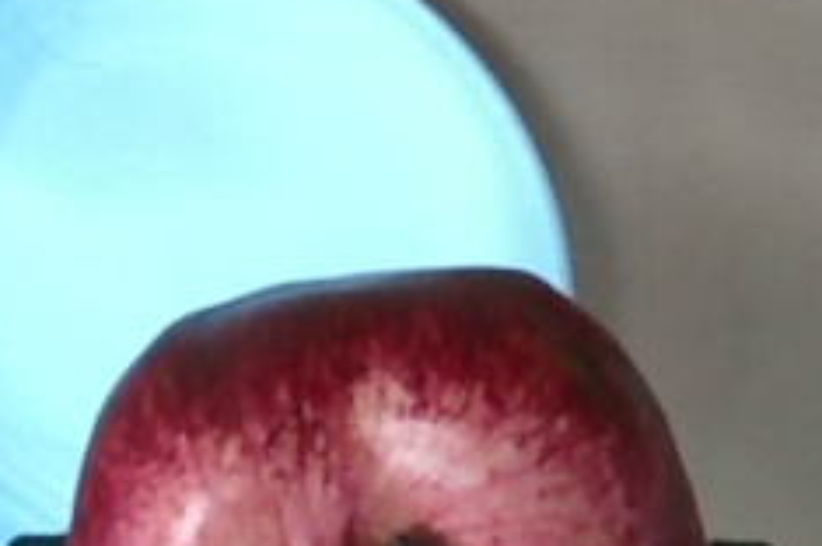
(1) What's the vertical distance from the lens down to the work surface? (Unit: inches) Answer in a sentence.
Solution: The camera is at 13.0 inches.
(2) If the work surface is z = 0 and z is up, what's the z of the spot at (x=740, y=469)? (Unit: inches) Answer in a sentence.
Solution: Its height is 0.0 inches.
